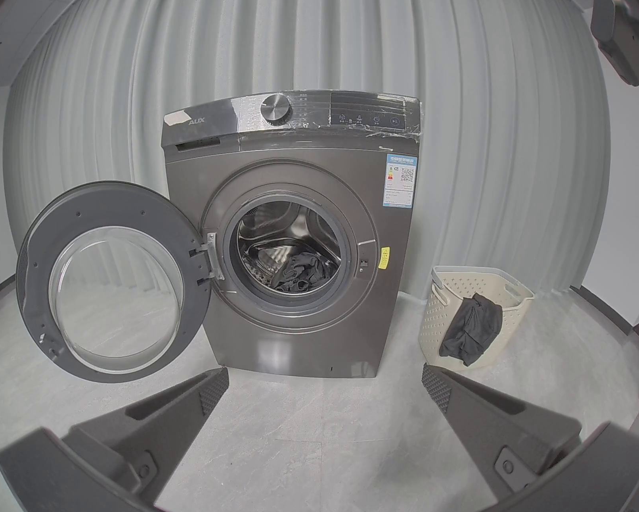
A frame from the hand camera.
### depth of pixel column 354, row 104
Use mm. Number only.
349

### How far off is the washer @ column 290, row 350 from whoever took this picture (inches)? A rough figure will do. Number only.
24

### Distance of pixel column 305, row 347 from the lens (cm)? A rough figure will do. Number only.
60

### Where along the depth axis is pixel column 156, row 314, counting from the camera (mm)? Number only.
384

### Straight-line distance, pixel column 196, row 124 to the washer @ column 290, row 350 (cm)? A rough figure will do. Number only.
66

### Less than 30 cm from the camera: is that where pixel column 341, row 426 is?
Nope

